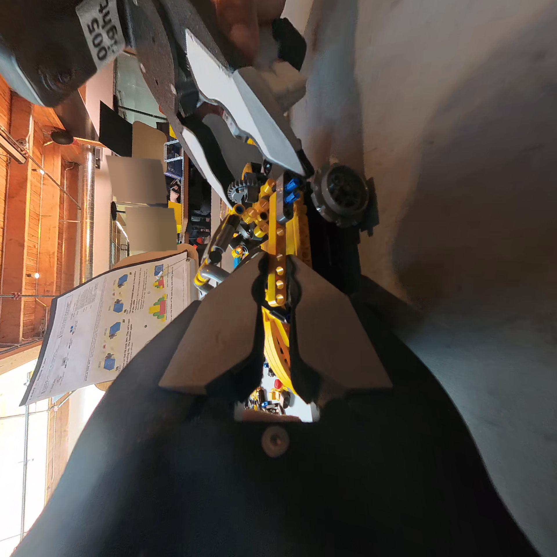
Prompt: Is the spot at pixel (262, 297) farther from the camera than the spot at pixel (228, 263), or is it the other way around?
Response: The spot at pixel (228, 263).

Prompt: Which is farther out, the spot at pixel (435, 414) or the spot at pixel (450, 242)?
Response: The spot at pixel (450, 242).

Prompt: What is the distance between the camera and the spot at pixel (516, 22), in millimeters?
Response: 85 mm.

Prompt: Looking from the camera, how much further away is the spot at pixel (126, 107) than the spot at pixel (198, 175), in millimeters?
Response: 3112 mm.

